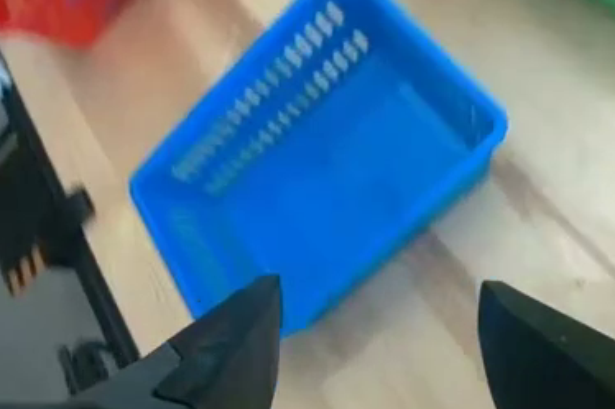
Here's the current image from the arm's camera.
Question: Keeping the camera still, which direction would the red basket at pixel (53, 0) have to move to be centred left-to-right in the image? Answer left or right.
Answer: right

Question: in the photo, does the blue basket at pixel (344, 130) have to go down or up to get to the red basket at pixel (53, 0)?
Answer: up

Question: To bring the blue basket at pixel (344, 130) to the red basket at pixel (53, 0), should the robot move it toward the left or the right side of the image?
Answer: left

